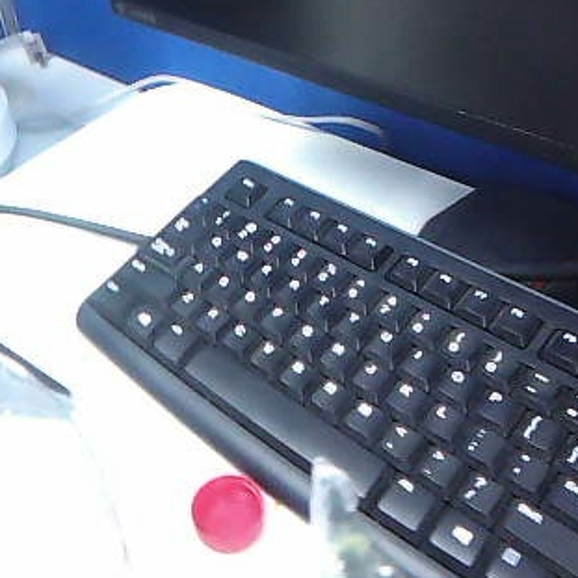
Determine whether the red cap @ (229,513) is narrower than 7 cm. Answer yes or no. yes
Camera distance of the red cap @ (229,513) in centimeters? The red cap @ (229,513) lies at roughly 37.2 cm from the camera.
